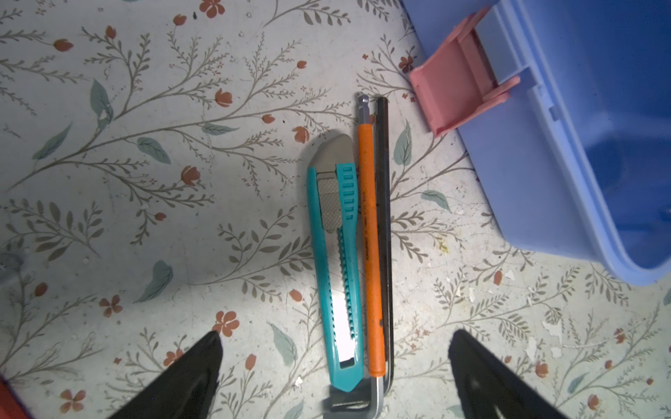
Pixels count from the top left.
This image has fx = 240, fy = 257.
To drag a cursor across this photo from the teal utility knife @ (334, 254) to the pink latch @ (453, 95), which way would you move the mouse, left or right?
Right
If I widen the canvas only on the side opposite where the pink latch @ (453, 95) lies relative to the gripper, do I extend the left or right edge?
Left
